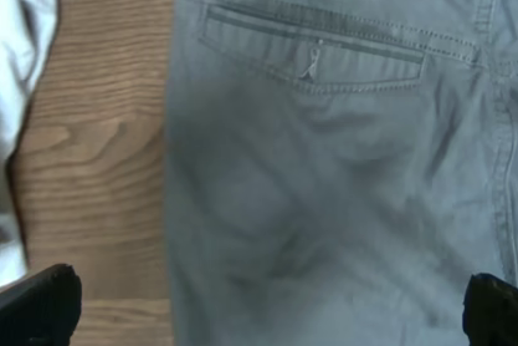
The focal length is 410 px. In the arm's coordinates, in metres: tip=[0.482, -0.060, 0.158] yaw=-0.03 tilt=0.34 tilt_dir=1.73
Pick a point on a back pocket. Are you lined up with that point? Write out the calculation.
Back pocket: at (311, 50)
Going straight down, the gripper lands at: (290, 167)
Offset right in the image: about 0.012 m
Offset up in the image: about 0.073 m
Image right, in the arm's axes = (cos(yaw), sin(yaw)) = (cos(-0.03), sin(-0.03)) = (1.000, -0.030)
Image up, in the arm's axes = (-sin(yaw), cos(yaw)) = (0.030, 1.000)
Move = offset right * image right + offset up * image up = 0.012 * (1.000, -0.030) + 0.073 * (0.030, 1.000) = (0.014, 0.073) m
Target = tip + move = (0.482, -0.060) + (0.014, 0.073) = (0.496, 0.013) m
Length of the move = sqrt(0.014^2 + 0.073^2) = 0.074 m
Lined up (within 0.02 m)? 0.074 >= 0.02, so no
